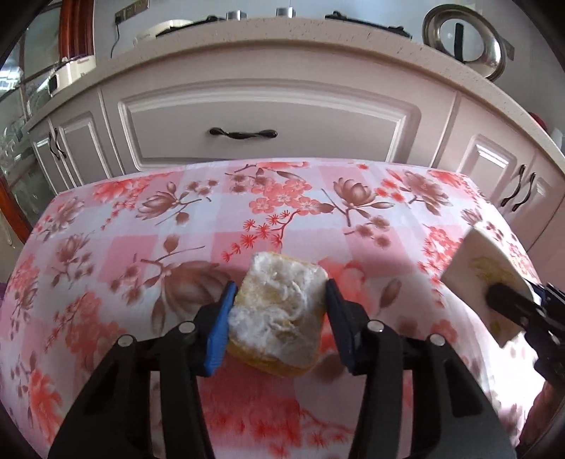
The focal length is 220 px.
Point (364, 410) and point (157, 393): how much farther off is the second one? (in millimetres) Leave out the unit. 50
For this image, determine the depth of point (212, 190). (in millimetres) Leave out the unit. 227
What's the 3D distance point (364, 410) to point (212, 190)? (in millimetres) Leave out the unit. 230
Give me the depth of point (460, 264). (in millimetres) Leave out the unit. 110
